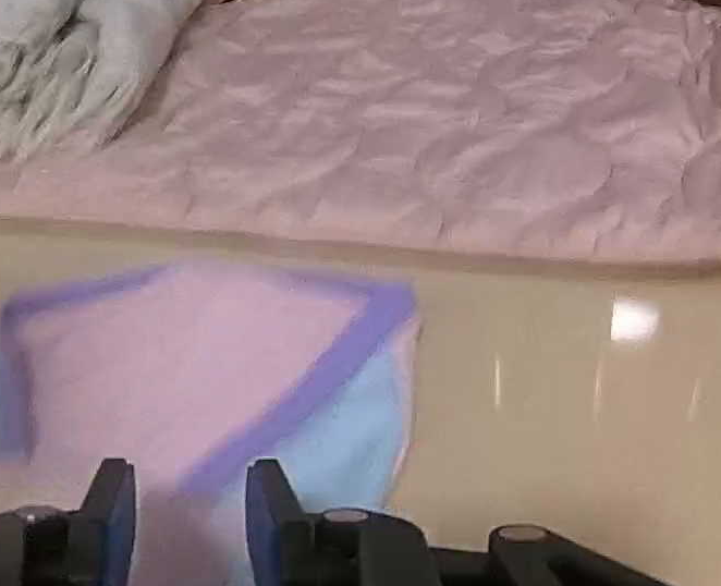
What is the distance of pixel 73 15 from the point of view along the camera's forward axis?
1.583ft

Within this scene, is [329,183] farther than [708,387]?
Yes

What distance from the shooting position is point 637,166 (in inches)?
13.64

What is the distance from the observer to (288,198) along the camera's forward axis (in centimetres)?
35.5

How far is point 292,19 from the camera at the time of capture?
24.04 inches

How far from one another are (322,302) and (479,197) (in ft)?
0.29

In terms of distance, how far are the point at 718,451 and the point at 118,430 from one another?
7.34 inches

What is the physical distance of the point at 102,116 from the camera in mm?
434

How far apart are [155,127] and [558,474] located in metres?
0.31

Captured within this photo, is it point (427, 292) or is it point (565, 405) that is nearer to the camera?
point (565, 405)

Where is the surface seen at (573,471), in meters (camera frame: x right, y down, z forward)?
(0.061, 0.049, 0.221)

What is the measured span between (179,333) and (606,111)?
0.807ft

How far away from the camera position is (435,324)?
28.3 centimetres

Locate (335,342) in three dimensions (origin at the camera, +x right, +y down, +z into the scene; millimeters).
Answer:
(-8, 17, 272)

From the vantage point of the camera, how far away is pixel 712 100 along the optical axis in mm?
392

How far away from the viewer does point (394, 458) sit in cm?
22.7

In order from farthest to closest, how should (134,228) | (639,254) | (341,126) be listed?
(341,126)
(134,228)
(639,254)

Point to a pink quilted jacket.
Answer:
[466, 109]

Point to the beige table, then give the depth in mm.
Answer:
(684, 458), 217 mm
